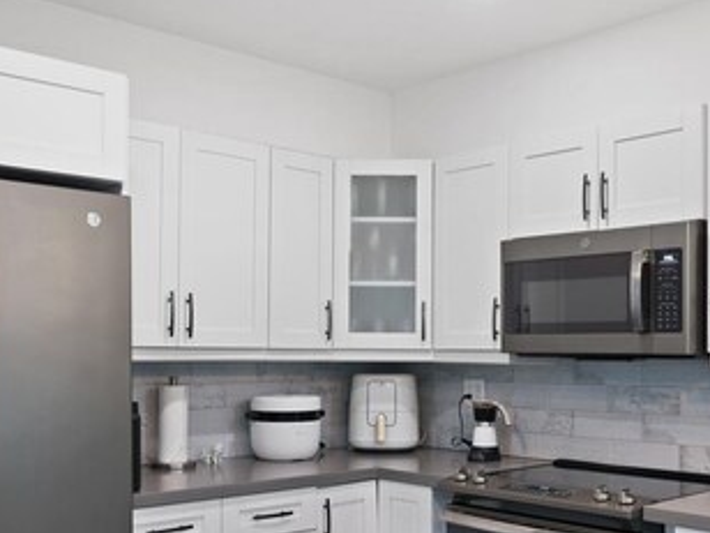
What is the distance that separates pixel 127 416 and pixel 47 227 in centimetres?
54

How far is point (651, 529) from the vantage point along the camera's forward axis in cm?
251

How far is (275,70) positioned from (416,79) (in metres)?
0.62

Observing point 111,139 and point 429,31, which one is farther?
point 429,31

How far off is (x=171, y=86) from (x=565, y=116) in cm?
148

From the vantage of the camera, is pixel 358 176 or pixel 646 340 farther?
pixel 358 176

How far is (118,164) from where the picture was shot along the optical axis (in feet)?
8.90

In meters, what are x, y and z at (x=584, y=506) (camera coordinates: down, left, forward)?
(0.71, -0.68, 2.64)

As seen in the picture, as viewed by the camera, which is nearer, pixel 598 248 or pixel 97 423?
pixel 97 423

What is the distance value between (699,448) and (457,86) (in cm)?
179

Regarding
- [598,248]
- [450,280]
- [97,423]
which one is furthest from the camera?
[450,280]

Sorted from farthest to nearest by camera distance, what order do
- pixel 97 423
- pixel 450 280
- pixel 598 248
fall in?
pixel 450 280, pixel 598 248, pixel 97 423

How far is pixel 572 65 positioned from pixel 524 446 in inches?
59.0

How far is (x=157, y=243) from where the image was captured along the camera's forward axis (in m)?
3.22

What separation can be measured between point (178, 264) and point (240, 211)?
1.10 ft

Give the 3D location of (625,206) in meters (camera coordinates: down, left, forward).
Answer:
(-0.20, -0.90, 3.01)

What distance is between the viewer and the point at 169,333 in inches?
127

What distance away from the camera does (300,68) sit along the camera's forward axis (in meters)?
3.92

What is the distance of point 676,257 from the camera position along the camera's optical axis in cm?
281

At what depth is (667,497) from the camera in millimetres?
2689

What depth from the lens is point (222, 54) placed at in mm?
3701

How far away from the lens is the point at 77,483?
238cm

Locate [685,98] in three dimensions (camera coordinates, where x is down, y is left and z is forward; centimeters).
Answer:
(-57, -113, 310)
